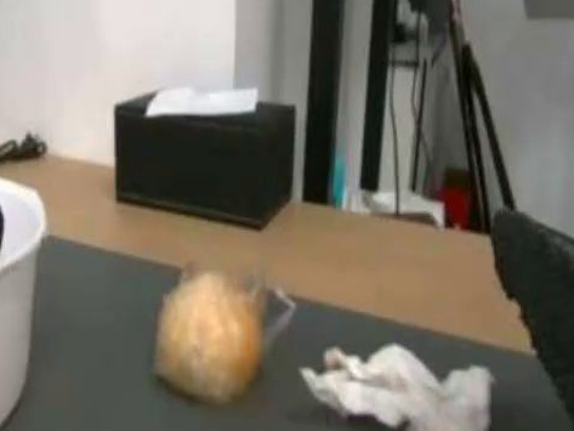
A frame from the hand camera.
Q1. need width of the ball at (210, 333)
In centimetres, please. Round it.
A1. My estimate is 8 centimetres.

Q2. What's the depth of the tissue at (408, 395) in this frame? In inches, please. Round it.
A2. About 15 inches.

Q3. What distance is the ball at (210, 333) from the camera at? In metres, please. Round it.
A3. It's 0.40 metres away.

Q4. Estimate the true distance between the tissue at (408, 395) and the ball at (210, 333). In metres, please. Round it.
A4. approx 0.13 metres

